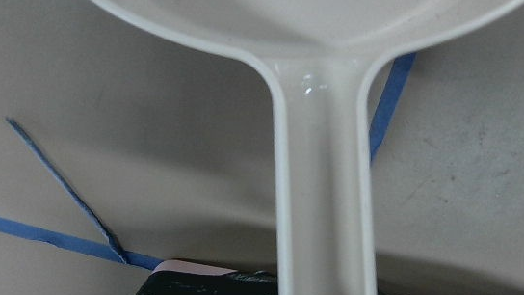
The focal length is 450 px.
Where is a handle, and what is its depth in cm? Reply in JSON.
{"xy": [327, 249], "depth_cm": 14.6}
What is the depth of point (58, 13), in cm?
23.0
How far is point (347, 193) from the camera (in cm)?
14.6
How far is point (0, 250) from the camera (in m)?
0.270
